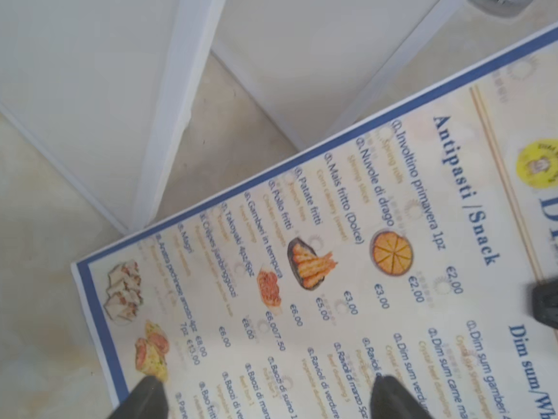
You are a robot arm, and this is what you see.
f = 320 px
<question>What is the separation between the fingertips and the DIM SUM INN menu? Tell me briefly.</question>
<answer>My estimate: 8.3cm.</answer>
